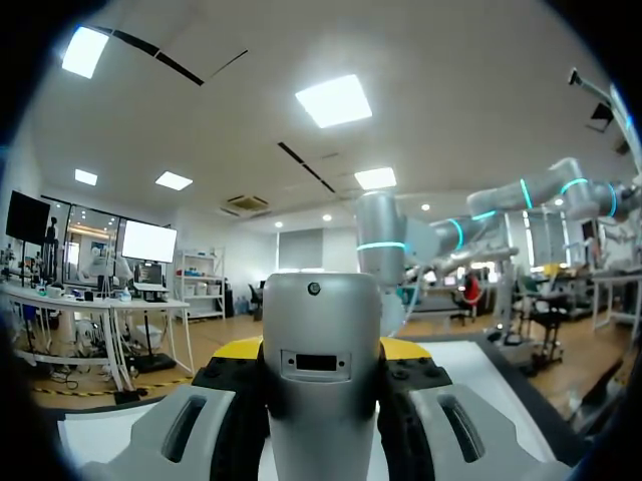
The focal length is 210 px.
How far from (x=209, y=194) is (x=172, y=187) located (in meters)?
0.813

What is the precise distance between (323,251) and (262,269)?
6.411 feet

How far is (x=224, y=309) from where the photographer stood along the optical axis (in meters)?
4.495

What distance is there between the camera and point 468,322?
11.000 feet

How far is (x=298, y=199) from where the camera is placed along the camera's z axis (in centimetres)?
427.3

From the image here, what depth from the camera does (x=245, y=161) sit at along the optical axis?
274.7 centimetres

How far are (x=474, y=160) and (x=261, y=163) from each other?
10.722 ft

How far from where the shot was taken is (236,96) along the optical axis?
1548mm

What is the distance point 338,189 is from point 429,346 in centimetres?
355.6

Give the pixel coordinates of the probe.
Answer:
(321,391)

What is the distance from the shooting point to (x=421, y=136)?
2200 mm

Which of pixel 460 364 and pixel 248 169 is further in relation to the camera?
pixel 248 169

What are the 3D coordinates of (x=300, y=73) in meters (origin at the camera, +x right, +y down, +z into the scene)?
(-0.221, -1.517, 1.380)

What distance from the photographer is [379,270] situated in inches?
15.41

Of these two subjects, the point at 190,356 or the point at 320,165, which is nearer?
the point at 190,356

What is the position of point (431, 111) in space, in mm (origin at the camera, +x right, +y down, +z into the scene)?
(1147, -1476, 1745)

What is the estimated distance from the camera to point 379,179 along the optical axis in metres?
3.381

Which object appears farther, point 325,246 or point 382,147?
point 325,246
